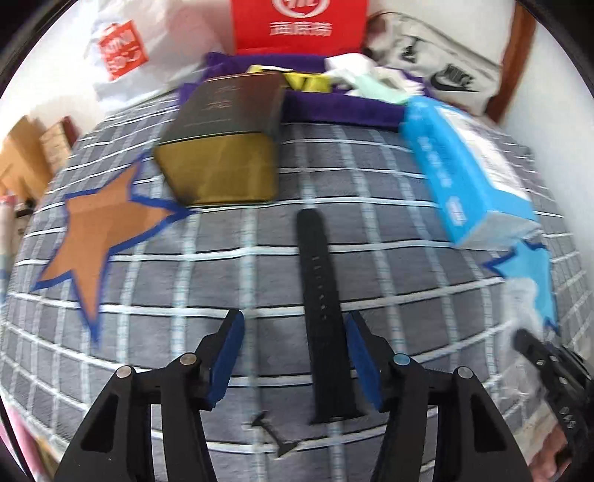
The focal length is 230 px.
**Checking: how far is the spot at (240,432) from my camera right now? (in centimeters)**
Around 9.3 cm.

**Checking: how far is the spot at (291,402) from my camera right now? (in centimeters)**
Approximately 10.4 cm.

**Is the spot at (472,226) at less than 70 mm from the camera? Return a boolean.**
false

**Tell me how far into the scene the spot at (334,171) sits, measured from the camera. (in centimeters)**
Maybe 17.9 cm.

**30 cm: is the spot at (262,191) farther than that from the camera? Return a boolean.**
false

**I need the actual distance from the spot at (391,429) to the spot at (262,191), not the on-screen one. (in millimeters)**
It comes to 148 mm.

